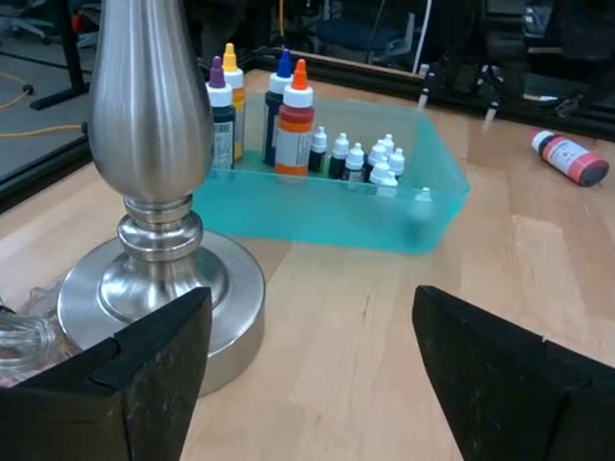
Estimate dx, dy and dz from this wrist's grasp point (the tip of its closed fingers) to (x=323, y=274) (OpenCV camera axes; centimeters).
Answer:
(1.0, 1.5, 22.5)

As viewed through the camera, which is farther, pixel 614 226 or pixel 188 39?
pixel 614 226

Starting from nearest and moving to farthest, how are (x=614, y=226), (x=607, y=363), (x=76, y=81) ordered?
(x=607, y=363) < (x=614, y=226) < (x=76, y=81)

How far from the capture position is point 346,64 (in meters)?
0.803

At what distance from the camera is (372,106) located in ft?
1.461

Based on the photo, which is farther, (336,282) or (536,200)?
(536,200)

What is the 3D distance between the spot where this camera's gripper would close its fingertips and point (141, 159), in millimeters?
114

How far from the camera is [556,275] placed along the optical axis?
372 millimetres

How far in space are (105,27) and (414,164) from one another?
0.354 meters

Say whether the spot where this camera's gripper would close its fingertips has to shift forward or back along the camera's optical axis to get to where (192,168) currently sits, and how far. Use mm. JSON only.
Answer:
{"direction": "forward", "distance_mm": 81}

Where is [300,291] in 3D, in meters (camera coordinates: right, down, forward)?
(-0.006, 0.046, 0.316)

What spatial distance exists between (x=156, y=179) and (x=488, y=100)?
0.645m

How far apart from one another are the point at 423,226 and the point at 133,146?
0.243 m

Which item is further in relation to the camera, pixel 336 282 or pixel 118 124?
pixel 336 282

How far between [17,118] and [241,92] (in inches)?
102.16

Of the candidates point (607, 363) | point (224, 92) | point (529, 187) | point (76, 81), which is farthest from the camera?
point (76, 81)

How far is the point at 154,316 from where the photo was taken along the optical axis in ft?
0.265

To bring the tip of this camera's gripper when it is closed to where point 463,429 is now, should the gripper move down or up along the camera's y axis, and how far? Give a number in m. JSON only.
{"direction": "down", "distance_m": 0.023}

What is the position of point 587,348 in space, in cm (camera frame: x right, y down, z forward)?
(19.9, 8.5, 30.7)

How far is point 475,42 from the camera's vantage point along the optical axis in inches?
25.71

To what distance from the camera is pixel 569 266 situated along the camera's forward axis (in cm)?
38.5

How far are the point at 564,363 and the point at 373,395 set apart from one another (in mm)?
198

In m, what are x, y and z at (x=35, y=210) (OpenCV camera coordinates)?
(-0.241, -0.018, 0.350)

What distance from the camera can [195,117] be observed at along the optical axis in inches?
7.25

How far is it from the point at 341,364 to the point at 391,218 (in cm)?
12.9

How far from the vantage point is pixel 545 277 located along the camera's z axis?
0.368 metres

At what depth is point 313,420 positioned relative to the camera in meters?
0.233
